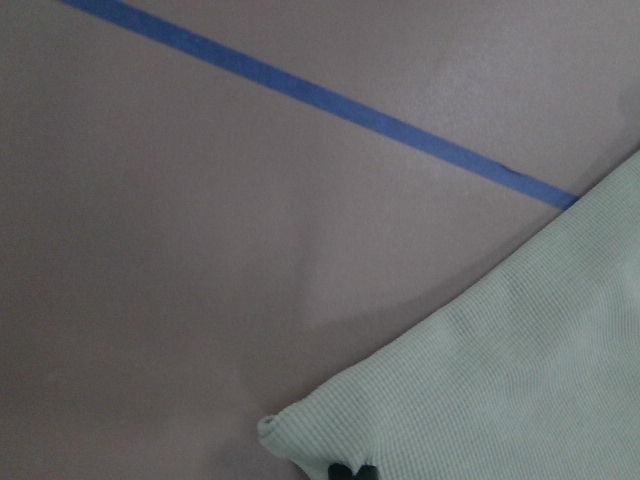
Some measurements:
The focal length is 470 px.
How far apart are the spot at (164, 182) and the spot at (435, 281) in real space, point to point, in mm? 129 millimeters.
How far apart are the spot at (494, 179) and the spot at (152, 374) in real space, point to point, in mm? 184 millimeters.
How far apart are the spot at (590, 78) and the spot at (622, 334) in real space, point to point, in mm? 145 millimeters.
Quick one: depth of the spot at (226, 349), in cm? 19 centimeters.
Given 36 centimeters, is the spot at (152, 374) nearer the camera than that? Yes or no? Yes.
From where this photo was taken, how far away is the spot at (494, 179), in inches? 9 inches.
